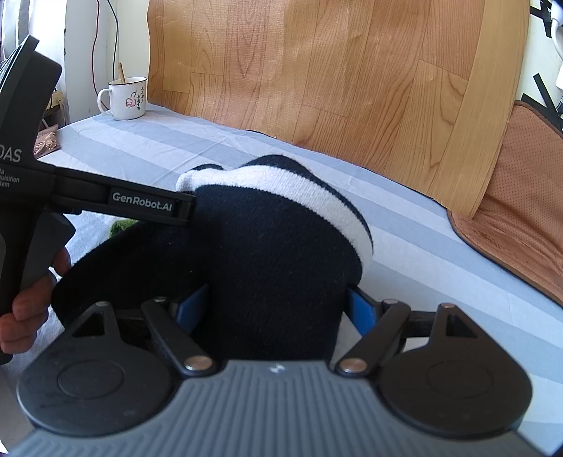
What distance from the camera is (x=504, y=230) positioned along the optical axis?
364mm

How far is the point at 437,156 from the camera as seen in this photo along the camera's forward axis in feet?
1.187

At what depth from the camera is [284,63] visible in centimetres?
37.7

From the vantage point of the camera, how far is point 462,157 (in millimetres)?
343

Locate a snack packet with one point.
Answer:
[46, 140]

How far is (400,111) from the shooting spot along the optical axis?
1.148 ft

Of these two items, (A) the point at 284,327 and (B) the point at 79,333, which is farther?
(A) the point at 284,327

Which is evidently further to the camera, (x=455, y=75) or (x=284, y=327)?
(x=455, y=75)

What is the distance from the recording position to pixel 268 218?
0.373ft

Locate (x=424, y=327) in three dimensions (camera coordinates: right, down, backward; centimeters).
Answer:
(5.3, 3.6, -8.1)

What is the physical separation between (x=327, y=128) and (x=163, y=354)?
0.424m

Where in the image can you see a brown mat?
(510, 218)

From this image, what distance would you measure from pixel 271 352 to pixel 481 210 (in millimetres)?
469

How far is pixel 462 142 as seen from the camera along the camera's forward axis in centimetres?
33.1

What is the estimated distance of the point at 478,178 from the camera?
13.57 inches

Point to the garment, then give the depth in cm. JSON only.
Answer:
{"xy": [277, 253], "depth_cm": 11.2}

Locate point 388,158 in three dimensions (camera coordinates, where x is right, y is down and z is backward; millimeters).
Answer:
(182, -122, -401)

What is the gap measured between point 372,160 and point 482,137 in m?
0.206

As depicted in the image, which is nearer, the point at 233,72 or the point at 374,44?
the point at 374,44
